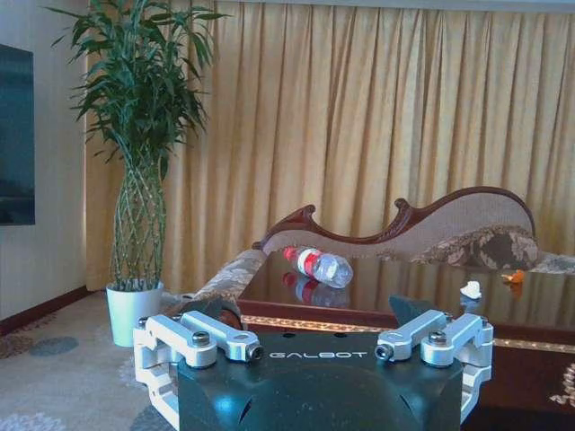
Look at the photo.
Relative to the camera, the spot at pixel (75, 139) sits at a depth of 8.7 feet.
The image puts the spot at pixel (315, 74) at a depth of 8.6 feet.
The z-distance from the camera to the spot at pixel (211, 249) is 9.1 feet.
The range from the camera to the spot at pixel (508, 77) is 8.4 feet.
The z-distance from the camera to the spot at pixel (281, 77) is 8.7 feet.
